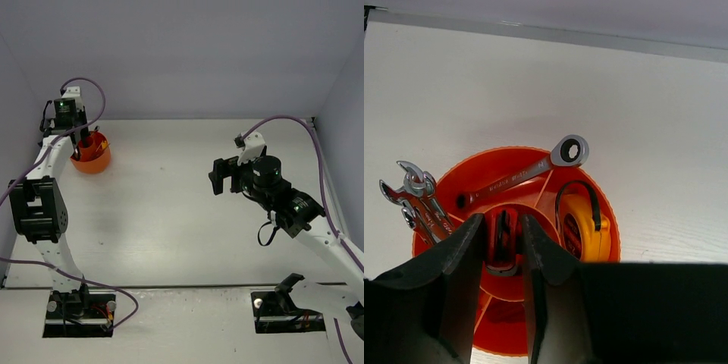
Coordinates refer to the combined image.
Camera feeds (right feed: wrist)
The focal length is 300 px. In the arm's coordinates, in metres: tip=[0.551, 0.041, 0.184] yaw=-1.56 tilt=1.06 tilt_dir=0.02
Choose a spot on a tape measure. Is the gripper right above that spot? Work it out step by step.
Tape measure: pixel (582, 224)
Spot straight below the gripper: (501, 220)
Offset right in the image ≈ 0.055 m
Offset up in the image ≈ 0.002 m
Image right, in the arm's axes = (cos(yaw), sin(yaw)) = (cos(-1.56), sin(-1.56)) = (0.011, -1.000)
Image up, in the arm's axes = (-sin(yaw), cos(yaw)) = (1.000, 0.011)
Move = offset right × image right + offset up × image up = 0.055 × (0.011, -1.000) + 0.002 × (1.000, 0.011) = (0.003, -0.055) m
Goal = tip + move = (0.551, 0.041) + (0.003, -0.055) = (0.554, -0.014) m
Distance to move = √(0.003² + (-0.055)²) = 0.055 m
Lined up (within 0.02 m)? 0.055 ≥ 0.02, so no
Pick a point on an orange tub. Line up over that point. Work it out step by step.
Orange tub: pixel (500, 163)
Spot straight below the gripper: (501, 220)
Offset right in the image ≈ -0.006 m
Offset up in the image ≈ 0.050 m
Image right, in the arm's axes = (cos(yaw), sin(yaw)) = (cos(-1.56), sin(-1.56)) = (0.011, -1.000)
Image up, in the arm's axes = (-sin(yaw), cos(yaw)) = (1.000, 0.011)
Move = offset right × image right + offset up × image up = -0.006 × (0.011, -1.000) + 0.050 × (1.000, 0.011) = (0.050, 0.007) m
Goal = tip + move = (0.551, 0.041) + (0.050, 0.007) = (0.601, 0.048) m
Distance to move = √(0.050² + 0.007²) = 0.050 m
Lined up already (within 0.02 m)? 0.050 ≥ 0.02, so no
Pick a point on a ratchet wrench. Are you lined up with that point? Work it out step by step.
Ratchet wrench: pixel (523, 173)
Spot straight below the gripper: (501, 220)
Offset right in the image ≈ 0.011 m
Offset up in the image ≈ 0.040 m
Image right, in the arm's axes = (cos(yaw), sin(yaw)) = (cos(-1.56), sin(-1.56)) = (0.011, -1.000)
Image up, in the arm's axes = (-sin(yaw), cos(yaw)) = (1.000, 0.011)
Move = offset right × image right + offset up × image up = 0.011 × (0.011, -1.000) + 0.040 × (1.000, 0.011) = (0.040, -0.011) m
Goal = tip + move = (0.551, 0.041) + (0.040, -0.011) = (0.591, 0.030) m
Distance to move = √(0.040² + (-0.011)²) = 0.041 m
Lined up (within 0.02 m)? 0.041 ≥ 0.02, so no
